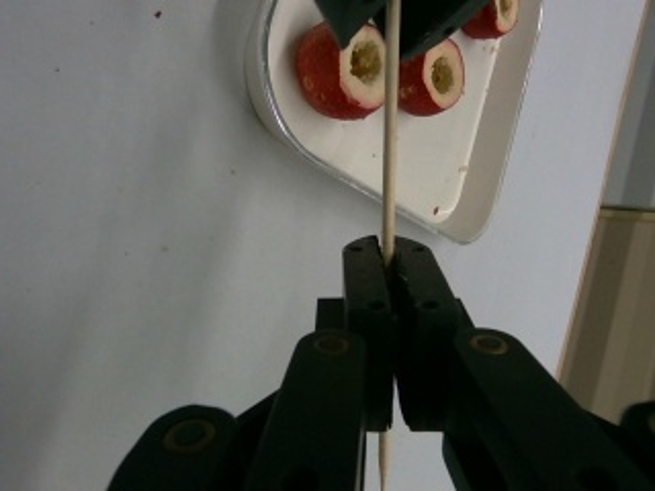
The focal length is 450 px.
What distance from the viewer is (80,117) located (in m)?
0.105

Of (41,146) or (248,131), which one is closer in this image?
(41,146)

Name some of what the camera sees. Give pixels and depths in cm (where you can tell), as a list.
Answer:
- thin wooden skewer (387, 154)
- white tray (443, 195): 21.3 cm

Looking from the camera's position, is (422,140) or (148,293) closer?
(148,293)

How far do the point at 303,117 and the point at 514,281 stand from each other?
213 mm

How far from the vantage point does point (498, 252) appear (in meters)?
0.272

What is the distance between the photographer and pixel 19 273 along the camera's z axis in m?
0.100

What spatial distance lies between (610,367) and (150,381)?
1460mm

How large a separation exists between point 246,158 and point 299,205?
0.088 ft

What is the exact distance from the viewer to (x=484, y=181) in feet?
0.723

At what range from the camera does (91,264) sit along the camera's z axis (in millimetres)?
111

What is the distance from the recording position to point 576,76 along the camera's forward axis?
327 millimetres

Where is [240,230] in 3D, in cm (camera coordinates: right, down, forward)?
(-2.7, -0.5, 13.9)

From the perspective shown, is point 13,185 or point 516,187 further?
point 516,187

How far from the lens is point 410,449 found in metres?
0.232

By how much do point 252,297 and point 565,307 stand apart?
1.114 feet

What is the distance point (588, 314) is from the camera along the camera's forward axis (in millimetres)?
1308

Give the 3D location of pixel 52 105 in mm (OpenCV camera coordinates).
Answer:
(-61, -31, 100)
